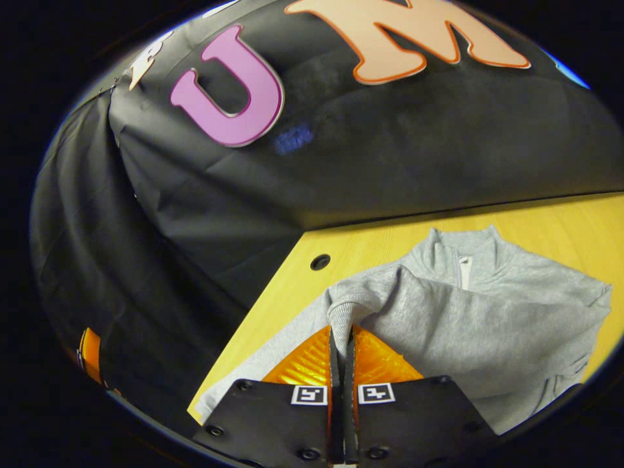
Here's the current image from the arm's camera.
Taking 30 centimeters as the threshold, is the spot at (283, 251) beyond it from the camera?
yep
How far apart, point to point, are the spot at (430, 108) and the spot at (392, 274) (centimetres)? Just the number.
32.2
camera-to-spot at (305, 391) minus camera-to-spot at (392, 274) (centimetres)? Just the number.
-11.0
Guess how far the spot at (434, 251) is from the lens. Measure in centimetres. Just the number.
32.0
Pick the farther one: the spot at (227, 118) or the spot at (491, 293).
spot at (227, 118)
